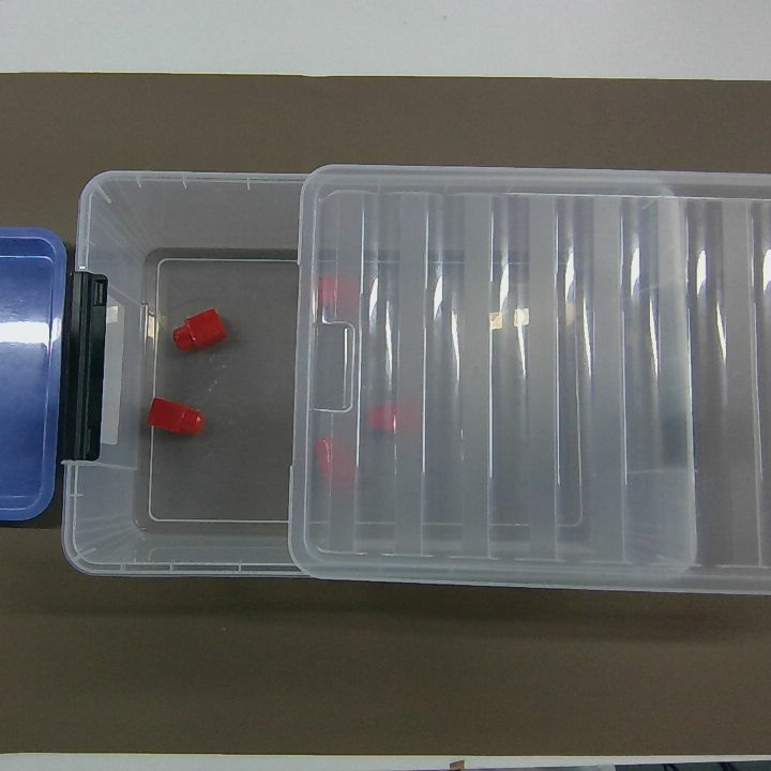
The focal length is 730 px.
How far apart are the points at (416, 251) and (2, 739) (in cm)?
68.9
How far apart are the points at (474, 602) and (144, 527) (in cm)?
38.7
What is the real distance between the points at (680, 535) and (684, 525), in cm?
1.0
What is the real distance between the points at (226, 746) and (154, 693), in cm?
9.9
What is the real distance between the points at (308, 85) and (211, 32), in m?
0.143
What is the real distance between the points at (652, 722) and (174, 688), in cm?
53.2
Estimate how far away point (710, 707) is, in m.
0.815
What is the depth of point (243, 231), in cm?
87.8
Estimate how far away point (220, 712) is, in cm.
81.5
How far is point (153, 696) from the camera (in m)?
0.815
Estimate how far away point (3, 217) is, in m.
0.880
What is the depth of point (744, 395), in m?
0.675
